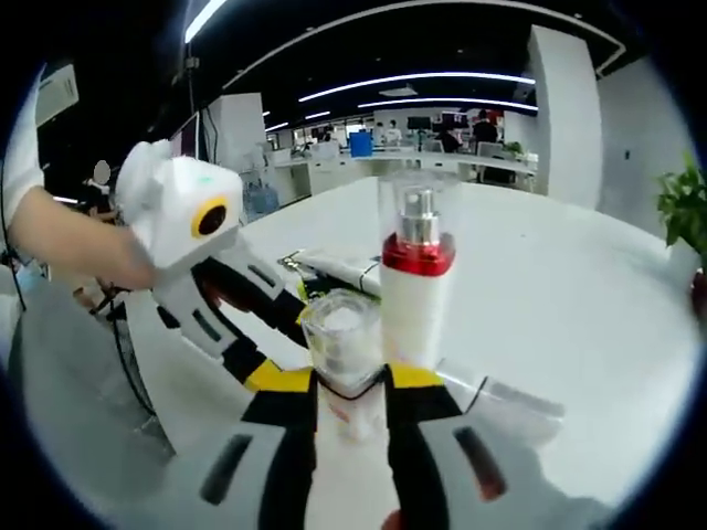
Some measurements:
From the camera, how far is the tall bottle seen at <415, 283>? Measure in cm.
11.6

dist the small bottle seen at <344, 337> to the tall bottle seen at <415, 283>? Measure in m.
0.051

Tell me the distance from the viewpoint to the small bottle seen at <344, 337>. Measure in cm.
8.4

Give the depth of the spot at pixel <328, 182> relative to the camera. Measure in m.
2.814

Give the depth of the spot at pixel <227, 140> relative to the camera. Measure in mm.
3501

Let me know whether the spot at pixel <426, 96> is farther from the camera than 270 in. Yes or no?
No

